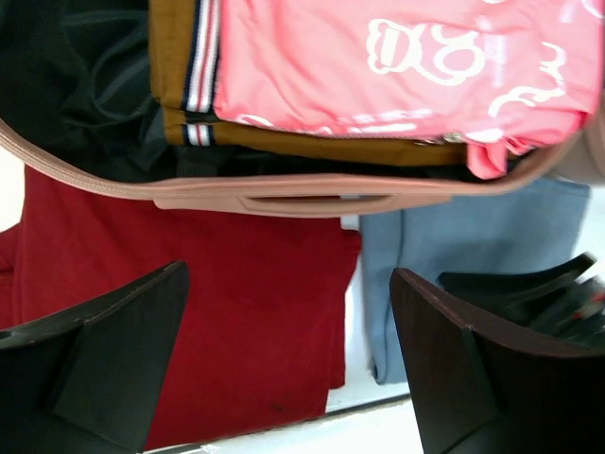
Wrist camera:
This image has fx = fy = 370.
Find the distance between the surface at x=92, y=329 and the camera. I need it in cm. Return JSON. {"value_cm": 8.4}
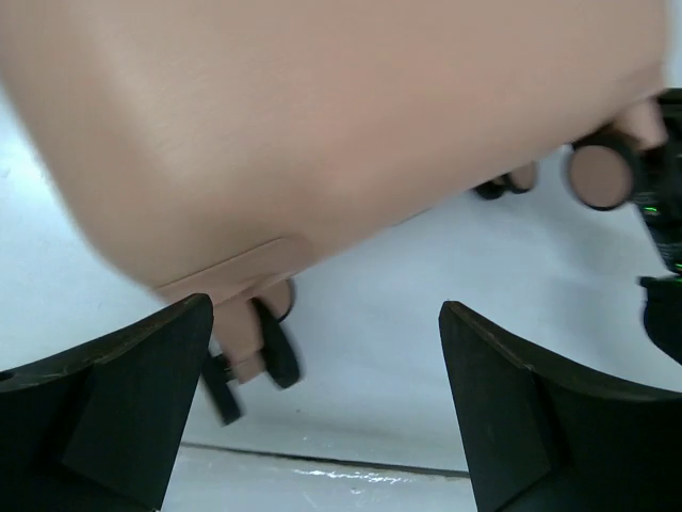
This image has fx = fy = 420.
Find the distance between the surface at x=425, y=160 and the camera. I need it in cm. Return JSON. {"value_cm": 19.2}
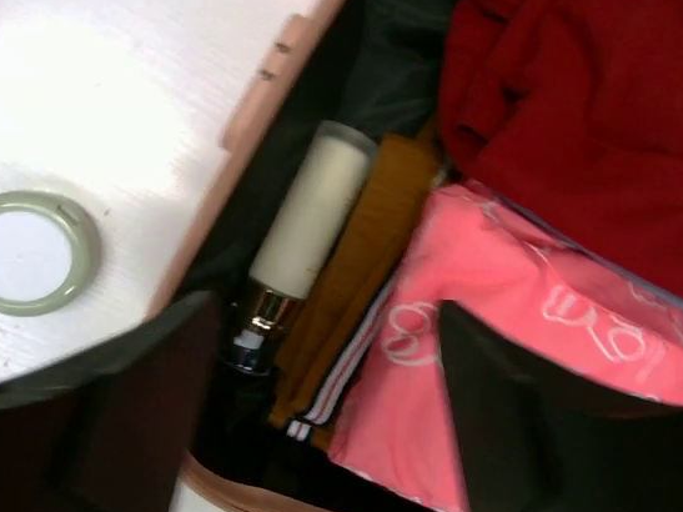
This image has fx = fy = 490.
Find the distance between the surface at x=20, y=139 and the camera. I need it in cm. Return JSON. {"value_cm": 29.5}
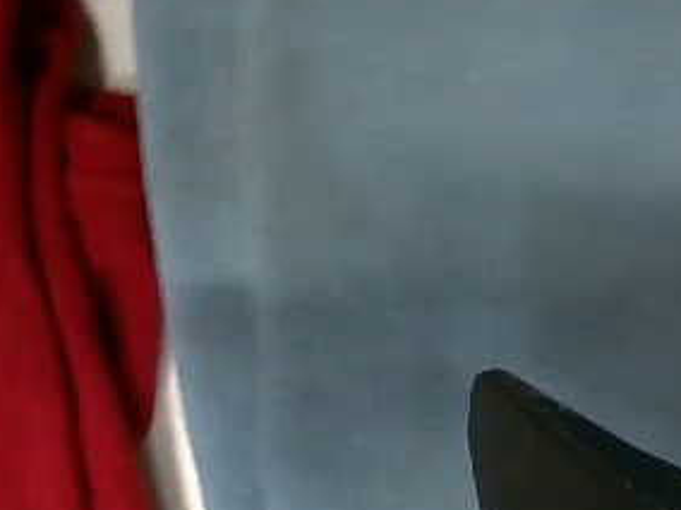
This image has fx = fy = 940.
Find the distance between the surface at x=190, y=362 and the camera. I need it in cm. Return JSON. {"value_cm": 19.6}
